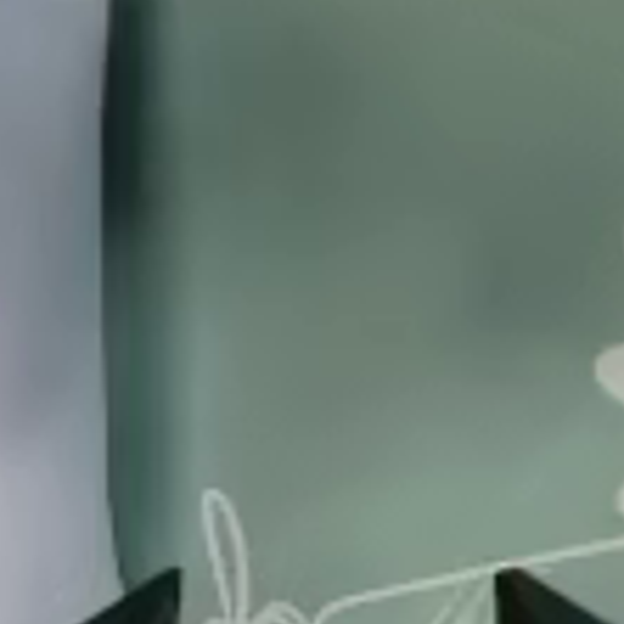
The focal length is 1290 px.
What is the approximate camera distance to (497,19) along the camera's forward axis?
0.178 meters

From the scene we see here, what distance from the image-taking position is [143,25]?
0.205m

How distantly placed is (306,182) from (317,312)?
0.022m

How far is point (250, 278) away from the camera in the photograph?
8.43 inches

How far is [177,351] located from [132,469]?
0.027 meters

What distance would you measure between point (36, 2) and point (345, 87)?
51mm

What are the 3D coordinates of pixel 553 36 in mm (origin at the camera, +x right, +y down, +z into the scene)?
(33, -37, 176)

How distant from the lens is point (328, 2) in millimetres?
188

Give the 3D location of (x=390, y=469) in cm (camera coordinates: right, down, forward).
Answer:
(1.3, 2.7, 21.6)

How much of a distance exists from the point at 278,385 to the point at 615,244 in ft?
0.215

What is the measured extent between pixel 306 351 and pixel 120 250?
37 mm

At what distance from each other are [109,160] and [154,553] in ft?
0.255

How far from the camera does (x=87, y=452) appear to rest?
9.22 inches

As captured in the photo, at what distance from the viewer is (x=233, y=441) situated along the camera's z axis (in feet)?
0.755

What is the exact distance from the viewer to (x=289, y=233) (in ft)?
0.682

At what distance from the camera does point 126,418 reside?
23.5cm

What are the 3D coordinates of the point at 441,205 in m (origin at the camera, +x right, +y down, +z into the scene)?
(0.019, -0.016, 0.194)

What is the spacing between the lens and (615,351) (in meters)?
0.189
